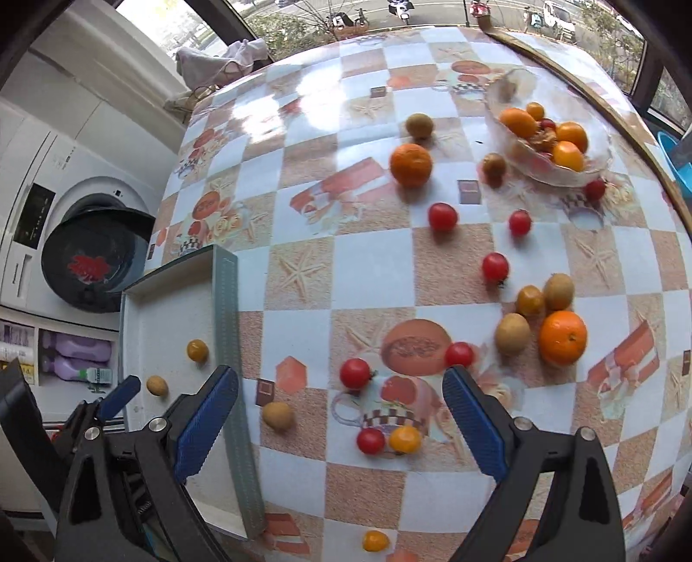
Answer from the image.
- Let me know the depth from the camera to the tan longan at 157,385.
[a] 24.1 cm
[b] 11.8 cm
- a
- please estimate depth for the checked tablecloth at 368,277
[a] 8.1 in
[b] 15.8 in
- a
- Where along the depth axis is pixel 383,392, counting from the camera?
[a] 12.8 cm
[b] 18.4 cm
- b
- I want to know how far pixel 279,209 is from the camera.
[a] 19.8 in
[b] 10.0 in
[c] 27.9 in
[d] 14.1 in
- b
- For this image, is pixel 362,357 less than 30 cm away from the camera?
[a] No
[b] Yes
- b
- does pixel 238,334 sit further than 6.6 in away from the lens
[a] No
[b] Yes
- b
